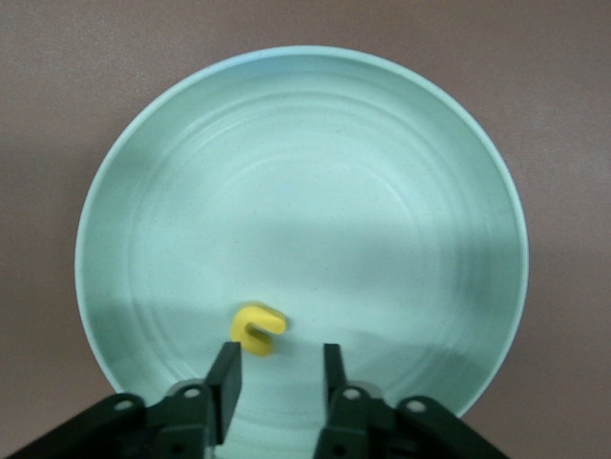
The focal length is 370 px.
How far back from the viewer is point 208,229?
0.176 m

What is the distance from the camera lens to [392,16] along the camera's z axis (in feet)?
0.549

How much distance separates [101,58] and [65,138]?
0.040 meters

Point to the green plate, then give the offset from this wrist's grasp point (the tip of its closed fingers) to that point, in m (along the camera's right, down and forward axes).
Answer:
(382, 172), offset (0.046, -0.087, 0.011)

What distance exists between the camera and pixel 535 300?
0.642ft

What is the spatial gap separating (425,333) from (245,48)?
0.163m

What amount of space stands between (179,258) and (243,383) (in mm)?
73

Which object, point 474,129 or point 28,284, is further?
point 28,284

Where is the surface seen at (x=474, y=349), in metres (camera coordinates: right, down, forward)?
(0.081, 0.058, 0.179)

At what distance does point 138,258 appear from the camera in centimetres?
17.1

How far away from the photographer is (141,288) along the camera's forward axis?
0.570 feet

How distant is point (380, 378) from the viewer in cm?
19.3

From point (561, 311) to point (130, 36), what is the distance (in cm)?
25.4

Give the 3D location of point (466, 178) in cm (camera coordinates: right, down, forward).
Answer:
(7.1, -2.4, 16.6)

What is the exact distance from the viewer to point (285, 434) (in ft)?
0.621

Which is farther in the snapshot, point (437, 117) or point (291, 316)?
point (291, 316)

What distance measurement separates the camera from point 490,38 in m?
0.171

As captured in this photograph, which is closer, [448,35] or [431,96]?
[431,96]
